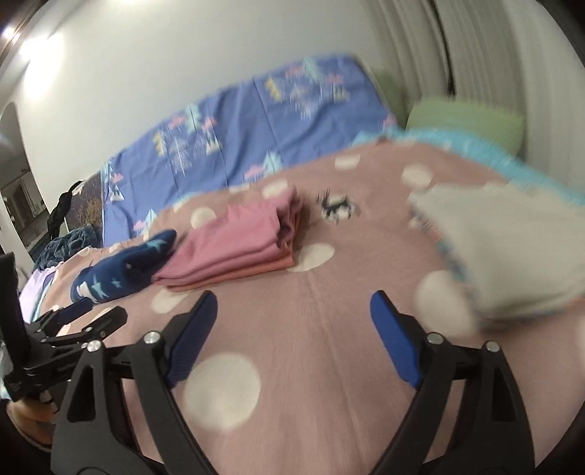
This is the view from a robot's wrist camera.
Q1. What's the distance from my viewpoint to the spot at (377, 404)? Round it.
A1. 4 inches

Q2. How far does the spot at (440, 319) lie from the point of view of this shot? Round it.
A2. 5 inches

Q3. Depth of the spot at (172, 275) from the viewer? Round it.
A3. 11 inches

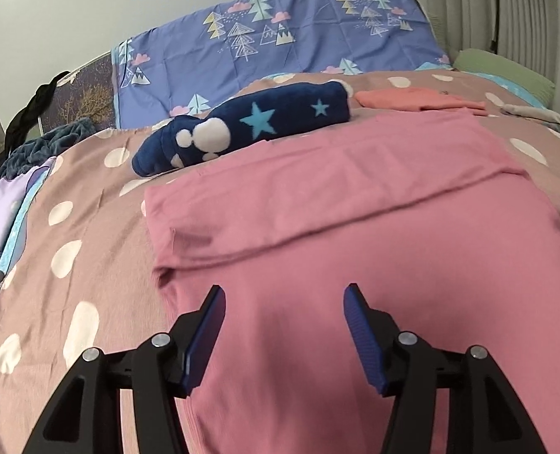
Q4. What's the distance from my viewpoint to the spot at (160, 203)? Round it.
A4. 11 inches

Q5. How far does the spot at (301, 342) lie from the point of view of this shot? Round it.
A5. 6 inches

Q6. Depth of the spot at (196, 211) from the viewer? Round it.
A6. 10 inches

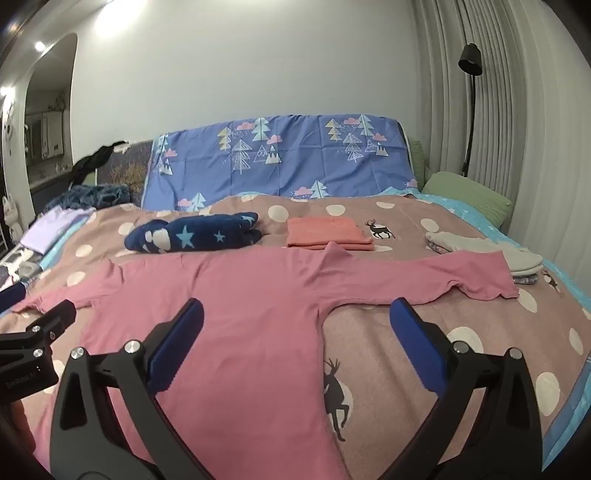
Q7. What's the distance from my viewpoint to the spot at (270, 232)? Round it.
A7. 27 inches

Q8. How far does the spot at (403, 140) lie from the point of view of this shot? Round it.
A8. 46 inches

Q9. Depth of the spot at (155, 315) from the viewer? Round it.
A9. 12 inches

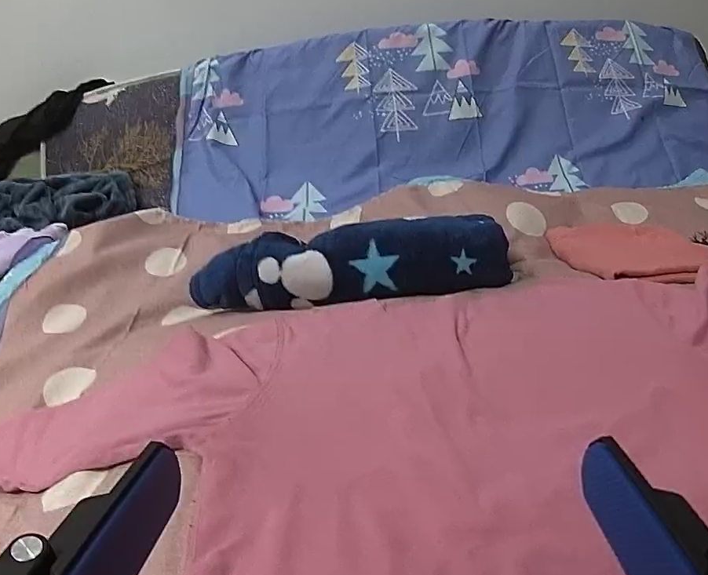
Q10. What's the distance from my viewpoint to the spot at (474, 132)? Round it.
A10. 43 inches

Q11. How far does the spot at (61, 360) lie from the point of view of this shot? Round it.
A11. 20 inches

Q12. Depth of the spot at (571, 158) from the viewer? Round it.
A12. 42 inches

